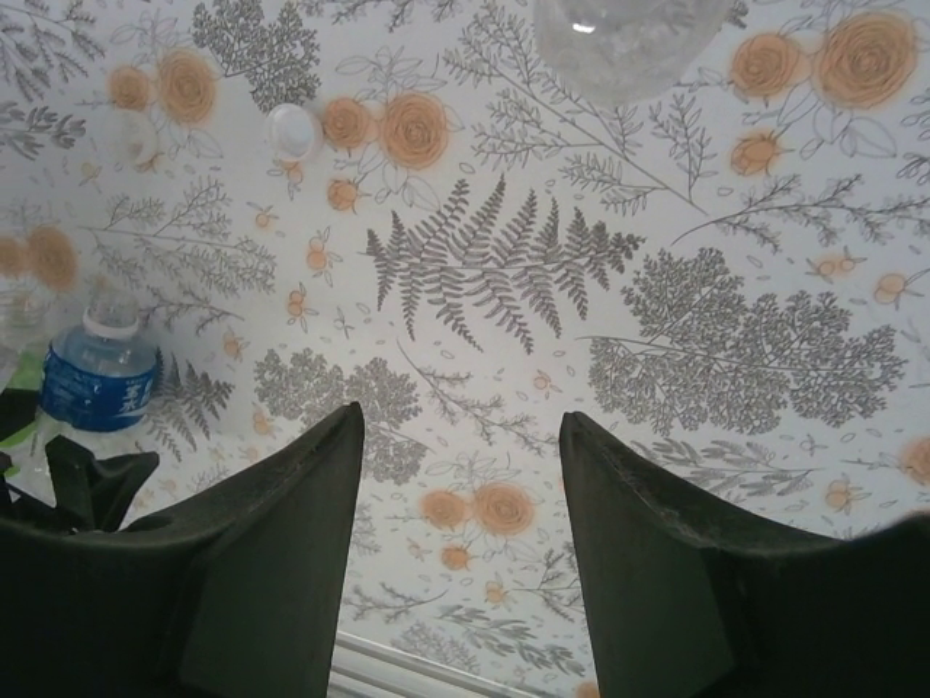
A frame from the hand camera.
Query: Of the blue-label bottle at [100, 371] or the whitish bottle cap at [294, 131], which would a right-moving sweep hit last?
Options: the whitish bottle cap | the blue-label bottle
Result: the whitish bottle cap
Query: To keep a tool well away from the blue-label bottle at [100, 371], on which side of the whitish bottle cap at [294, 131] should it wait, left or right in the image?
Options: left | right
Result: right
